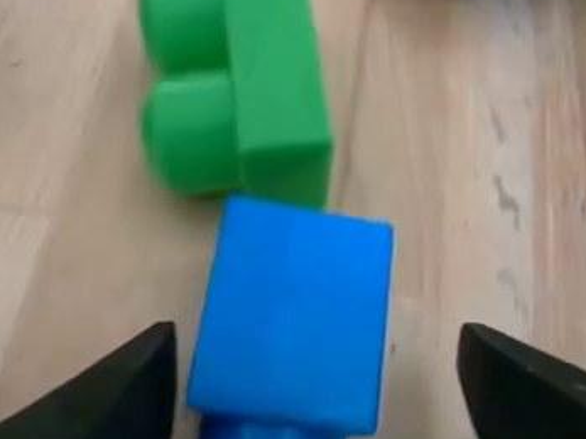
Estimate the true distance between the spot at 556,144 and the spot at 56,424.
5.5 inches
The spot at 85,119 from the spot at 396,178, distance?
3.1 inches
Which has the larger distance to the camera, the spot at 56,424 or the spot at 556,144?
the spot at 556,144
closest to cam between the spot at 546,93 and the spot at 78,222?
the spot at 78,222
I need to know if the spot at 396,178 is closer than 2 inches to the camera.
no
